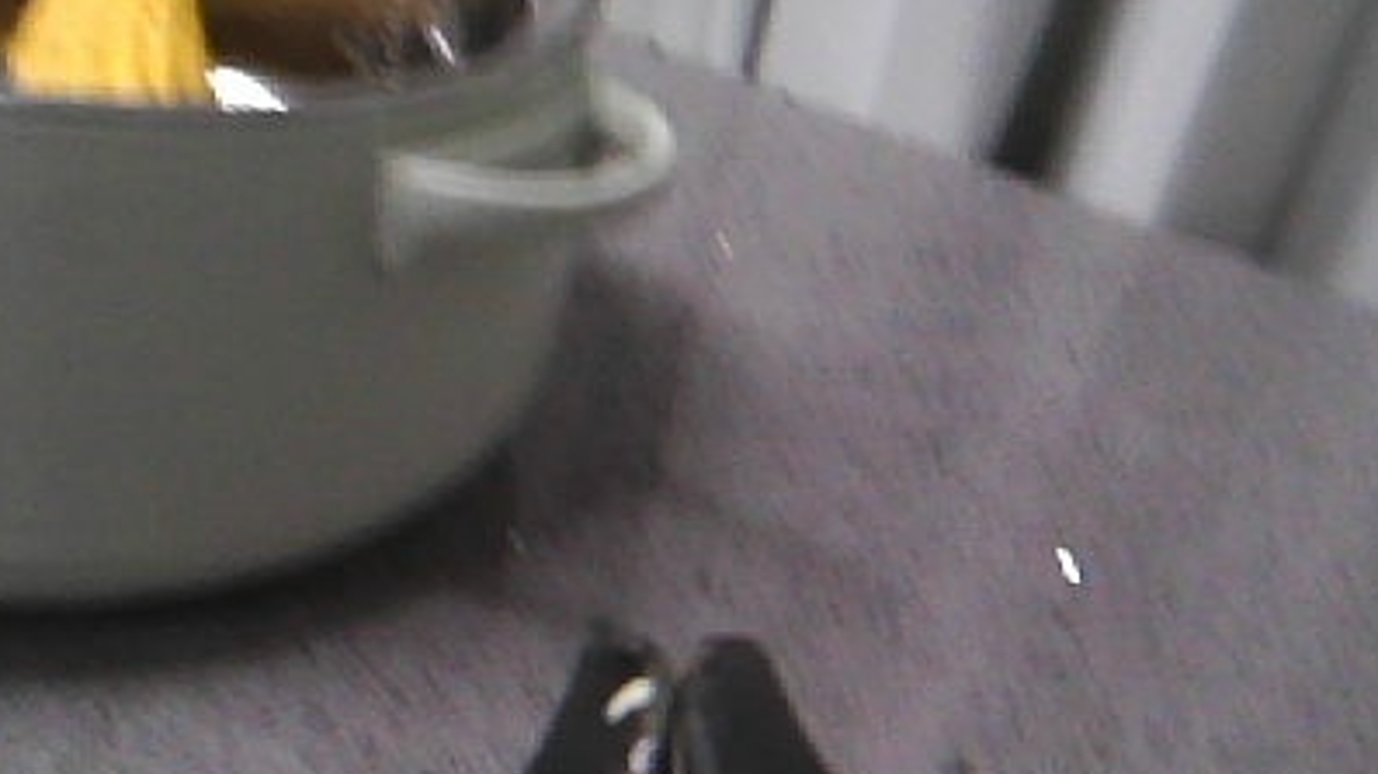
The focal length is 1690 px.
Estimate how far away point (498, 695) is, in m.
0.381
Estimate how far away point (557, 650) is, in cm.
39.8
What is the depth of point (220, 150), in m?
0.306
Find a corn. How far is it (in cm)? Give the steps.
Position in the image: (109, 29)
Endpoints: (24, 10), (197, 18)
Size in the image = sqrt((197 - 24)^2 + (18 - 10)^2) = 173 px
Physical size ≈ 4.4 cm
Distance from the camera = focal length * physical size / size in the image = 1690 * 4.4 / 173 = 43.0 cm
